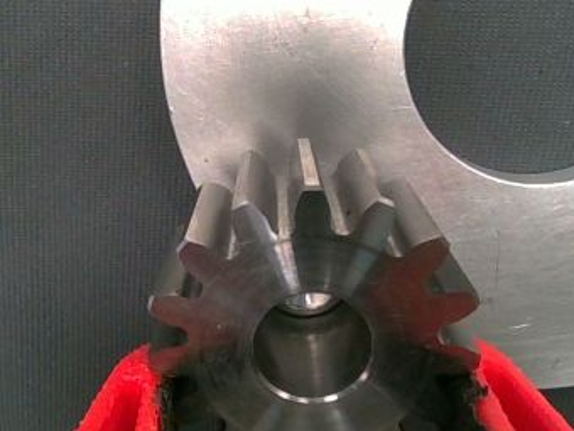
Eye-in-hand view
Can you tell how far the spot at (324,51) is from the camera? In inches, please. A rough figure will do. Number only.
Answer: 4
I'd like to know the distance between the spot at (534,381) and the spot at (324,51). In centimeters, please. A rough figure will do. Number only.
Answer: 8
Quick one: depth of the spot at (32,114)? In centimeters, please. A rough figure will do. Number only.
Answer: 12
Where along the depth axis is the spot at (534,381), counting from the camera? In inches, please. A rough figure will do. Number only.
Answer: 5
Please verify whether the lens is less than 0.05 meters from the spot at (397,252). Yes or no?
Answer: No.
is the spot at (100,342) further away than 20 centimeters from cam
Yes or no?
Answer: No.
